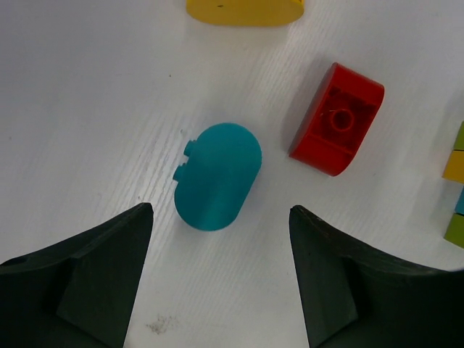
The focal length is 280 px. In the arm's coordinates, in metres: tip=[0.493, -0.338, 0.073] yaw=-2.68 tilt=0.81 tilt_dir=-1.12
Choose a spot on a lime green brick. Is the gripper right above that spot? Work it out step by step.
Lime green brick: at (454, 232)
Going straight down, the gripper lands at: (219, 208)
Error right in the image ≈ 0.153 m
Error up in the image ≈ -0.020 m
Image right, in the arm's axes = (cos(yaw), sin(yaw)) = (cos(-2.68), sin(-2.68)) = (-0.895, -0.445)
Image up, in the arm's axes = (-sin(yaw), cos(yaw)) = (0.445, -0.895)
Move = error right × image right + error up × image up = 0.153 × (-0.895, -0.445) + (-0.020) × (0.445, -0.895) = (-0.146, -0.050) m
Target = tip + move = (0.493, -0.338) + (-0.146, -0.050) = (0.347, -0.388) m
Length of the move = √((-0.146)² + (-0.050)²) = 0.154 m
Lined up (within 0.02 m)? 0.154 ≥ 0.02, so no
